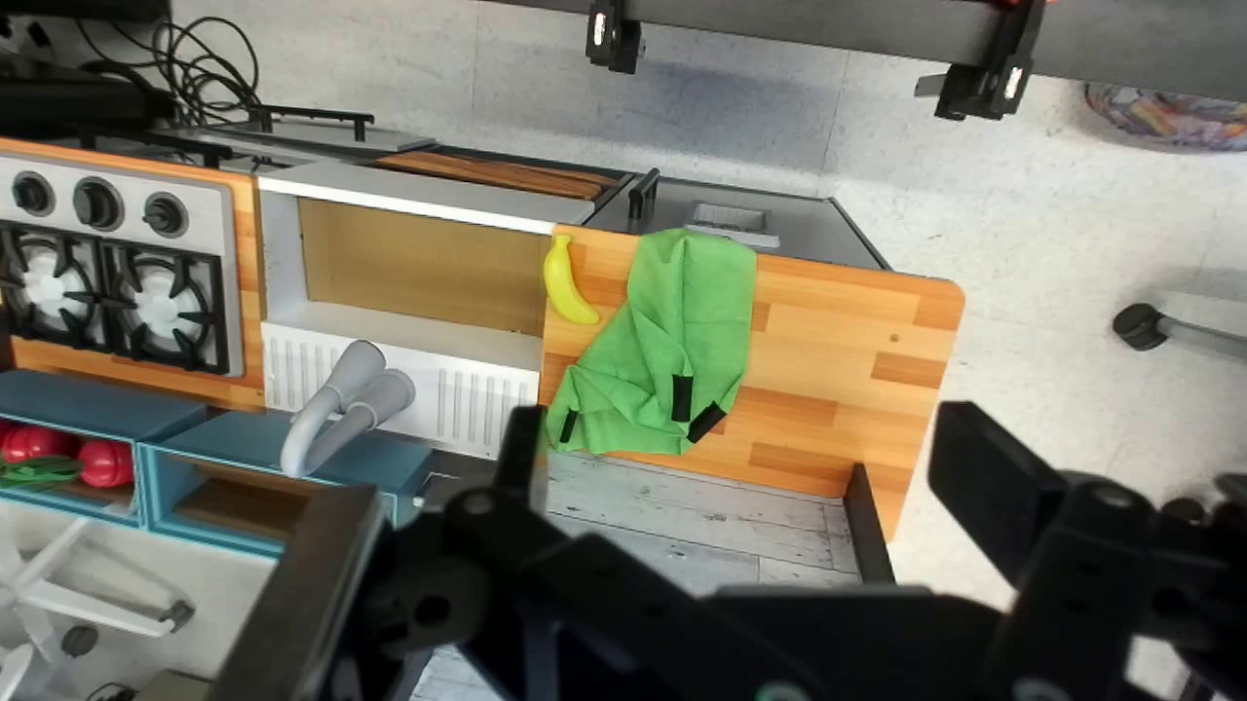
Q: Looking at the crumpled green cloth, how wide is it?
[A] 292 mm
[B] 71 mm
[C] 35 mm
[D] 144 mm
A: D
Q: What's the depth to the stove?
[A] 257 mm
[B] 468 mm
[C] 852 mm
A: C
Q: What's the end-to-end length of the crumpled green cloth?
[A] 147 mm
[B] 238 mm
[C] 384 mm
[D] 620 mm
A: B
